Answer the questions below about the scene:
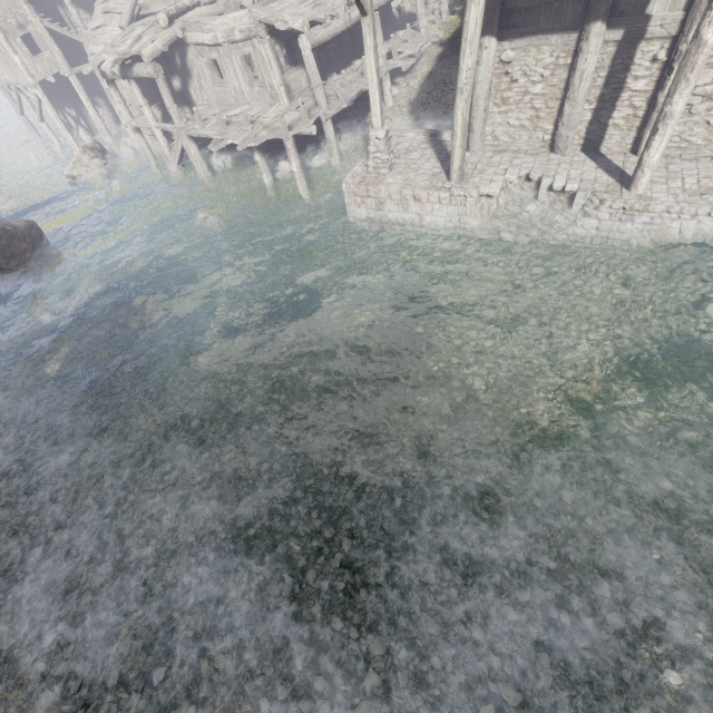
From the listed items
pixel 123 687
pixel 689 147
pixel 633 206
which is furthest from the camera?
pixel 689 147

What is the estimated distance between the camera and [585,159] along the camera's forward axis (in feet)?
34.7

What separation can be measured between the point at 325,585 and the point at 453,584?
2.10 metres

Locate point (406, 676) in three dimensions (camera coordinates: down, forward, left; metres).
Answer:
(4.53, 5.05, -0.70)

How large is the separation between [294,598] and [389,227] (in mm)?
11036

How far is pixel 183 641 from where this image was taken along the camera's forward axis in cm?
579

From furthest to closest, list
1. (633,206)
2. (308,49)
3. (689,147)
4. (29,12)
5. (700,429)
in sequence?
(29,12) > (308,49) > (689,147) > (633,206) > (700,429)

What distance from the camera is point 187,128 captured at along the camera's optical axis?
632 inches

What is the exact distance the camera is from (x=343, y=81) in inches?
582

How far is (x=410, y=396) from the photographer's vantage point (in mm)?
8203

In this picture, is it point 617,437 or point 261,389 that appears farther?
point 261,389

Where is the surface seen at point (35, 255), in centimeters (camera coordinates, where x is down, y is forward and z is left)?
(-440, 1555, 1402)

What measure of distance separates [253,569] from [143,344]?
8071 millimetres

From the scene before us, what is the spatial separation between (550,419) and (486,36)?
10.2 meters

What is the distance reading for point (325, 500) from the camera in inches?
274

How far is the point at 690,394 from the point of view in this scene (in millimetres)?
7004

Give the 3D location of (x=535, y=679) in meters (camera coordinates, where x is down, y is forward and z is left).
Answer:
(4.39, 4.85, -2.43)

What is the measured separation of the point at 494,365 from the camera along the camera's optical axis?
27.0ft

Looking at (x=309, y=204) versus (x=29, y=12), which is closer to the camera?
(x=309, y=204)

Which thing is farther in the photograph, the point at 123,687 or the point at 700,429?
the point at 700,429

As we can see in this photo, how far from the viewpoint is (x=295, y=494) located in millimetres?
7148

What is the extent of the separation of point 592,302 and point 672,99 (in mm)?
4457

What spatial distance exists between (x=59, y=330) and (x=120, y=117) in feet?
59.2
